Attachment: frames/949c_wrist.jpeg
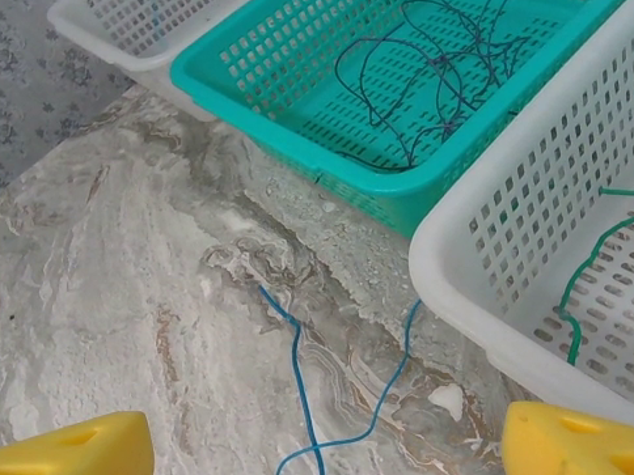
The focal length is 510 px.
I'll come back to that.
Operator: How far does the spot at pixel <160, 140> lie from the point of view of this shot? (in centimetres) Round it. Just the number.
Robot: 54
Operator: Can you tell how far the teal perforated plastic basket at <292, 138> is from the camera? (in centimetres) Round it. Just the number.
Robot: 31
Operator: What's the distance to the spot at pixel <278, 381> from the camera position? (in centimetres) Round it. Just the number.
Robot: 33
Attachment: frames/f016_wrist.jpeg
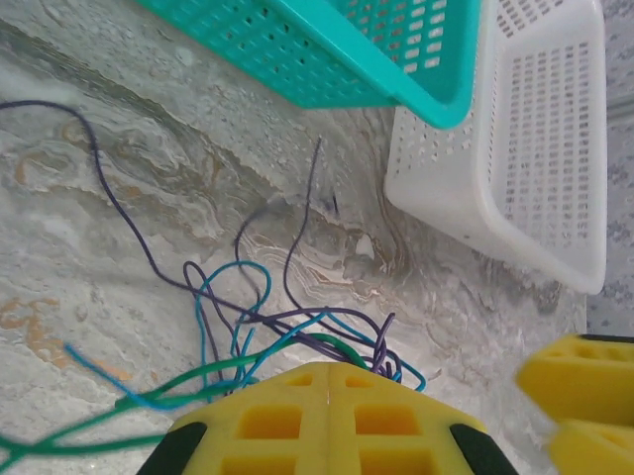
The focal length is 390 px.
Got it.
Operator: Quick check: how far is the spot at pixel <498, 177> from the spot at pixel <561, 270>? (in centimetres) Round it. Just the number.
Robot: 19
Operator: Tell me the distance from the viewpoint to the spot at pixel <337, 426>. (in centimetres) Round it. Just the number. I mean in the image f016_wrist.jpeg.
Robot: 6
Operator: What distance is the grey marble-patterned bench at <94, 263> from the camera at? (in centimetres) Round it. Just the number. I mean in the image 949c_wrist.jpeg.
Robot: 45
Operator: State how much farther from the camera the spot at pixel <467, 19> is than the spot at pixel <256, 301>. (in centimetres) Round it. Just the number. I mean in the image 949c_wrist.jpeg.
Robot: 12
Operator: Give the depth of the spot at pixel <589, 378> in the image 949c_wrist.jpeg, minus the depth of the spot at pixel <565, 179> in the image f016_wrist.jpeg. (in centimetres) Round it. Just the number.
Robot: -23
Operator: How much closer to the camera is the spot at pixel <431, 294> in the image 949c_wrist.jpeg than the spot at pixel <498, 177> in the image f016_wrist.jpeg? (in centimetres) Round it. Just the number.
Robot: 23
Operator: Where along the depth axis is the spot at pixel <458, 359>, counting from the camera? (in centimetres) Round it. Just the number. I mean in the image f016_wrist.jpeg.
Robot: 38
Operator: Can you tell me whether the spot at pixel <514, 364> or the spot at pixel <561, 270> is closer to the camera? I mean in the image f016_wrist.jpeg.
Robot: spot at pixel <561, 270>
